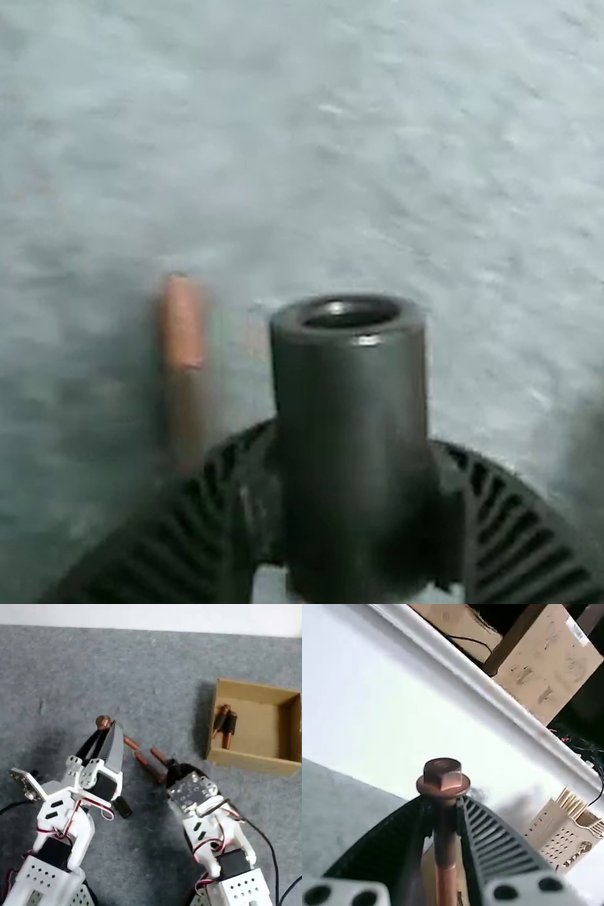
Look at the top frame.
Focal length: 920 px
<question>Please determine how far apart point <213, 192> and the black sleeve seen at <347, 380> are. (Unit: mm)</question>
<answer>Somewhere around 151 mm.</answer>
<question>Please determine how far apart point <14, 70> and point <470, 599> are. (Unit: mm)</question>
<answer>Somewhere around 209 mm.</answer>
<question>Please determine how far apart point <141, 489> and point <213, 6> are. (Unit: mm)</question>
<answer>Somewhere around 171 mm.</answer>
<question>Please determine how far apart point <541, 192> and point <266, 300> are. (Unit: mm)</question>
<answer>Somewhere around 114 mm.</answer>
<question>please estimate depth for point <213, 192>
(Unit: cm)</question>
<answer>About 25.3 cm from the camera.</answer>
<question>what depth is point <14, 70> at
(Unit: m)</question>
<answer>Looks like 0.257 m.</answer>
